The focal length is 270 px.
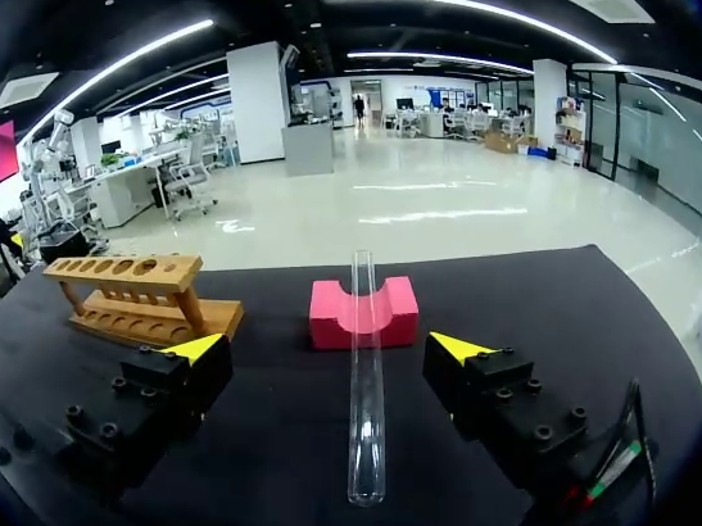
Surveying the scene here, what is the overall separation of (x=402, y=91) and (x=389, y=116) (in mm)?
706

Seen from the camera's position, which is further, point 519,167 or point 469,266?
point 519,167

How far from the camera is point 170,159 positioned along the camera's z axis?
276.5 cm

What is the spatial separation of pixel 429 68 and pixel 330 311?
6.830 meters

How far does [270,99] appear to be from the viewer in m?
4.074

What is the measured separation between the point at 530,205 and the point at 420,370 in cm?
325.0

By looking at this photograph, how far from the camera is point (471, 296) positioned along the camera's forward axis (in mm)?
252

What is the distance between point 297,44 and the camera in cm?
388.5

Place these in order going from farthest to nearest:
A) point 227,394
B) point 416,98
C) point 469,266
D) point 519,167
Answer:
1. point 416,98
2. point 519,167
3. point 469,266
4. point 227,394

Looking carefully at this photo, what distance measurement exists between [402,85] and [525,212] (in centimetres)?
447.1

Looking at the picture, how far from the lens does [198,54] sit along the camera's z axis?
3255mm

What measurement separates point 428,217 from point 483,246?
0.645 meters

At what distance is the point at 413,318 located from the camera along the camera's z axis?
193 millimetres

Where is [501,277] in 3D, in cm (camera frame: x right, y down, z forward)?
(17.1, 1.9, 27.5)

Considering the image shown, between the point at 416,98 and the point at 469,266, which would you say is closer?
the point at 469,266

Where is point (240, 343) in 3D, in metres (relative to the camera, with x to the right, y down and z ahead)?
(-0.093, 0.070, 0.211)

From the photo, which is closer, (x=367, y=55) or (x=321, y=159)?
(x=321, y=159)

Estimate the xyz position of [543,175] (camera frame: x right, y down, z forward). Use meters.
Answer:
(3.327, -1.412, 3.604)

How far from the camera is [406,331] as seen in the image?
20.0cm

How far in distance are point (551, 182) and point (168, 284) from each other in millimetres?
4720

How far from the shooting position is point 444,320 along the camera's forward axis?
0.754 ft

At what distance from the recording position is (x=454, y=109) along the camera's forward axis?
17.358 feet

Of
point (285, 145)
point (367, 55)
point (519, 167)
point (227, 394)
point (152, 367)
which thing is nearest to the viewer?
point (152, 367)
